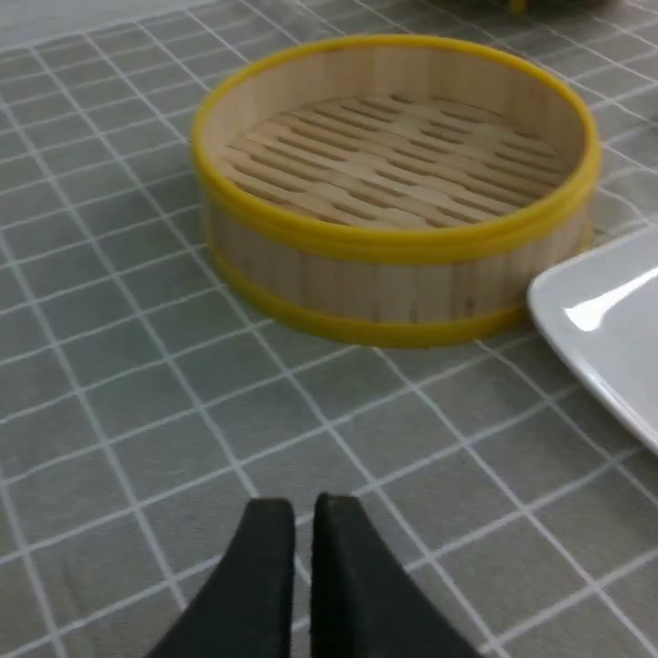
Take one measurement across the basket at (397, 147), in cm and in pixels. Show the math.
Real size: about 19.8 cm
Edges: (203, 190), (592, 190)
Size in the image = 592 - 203 = 389 px
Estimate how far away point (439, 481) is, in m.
0.358
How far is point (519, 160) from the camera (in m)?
0.479
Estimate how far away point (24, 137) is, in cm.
59.1
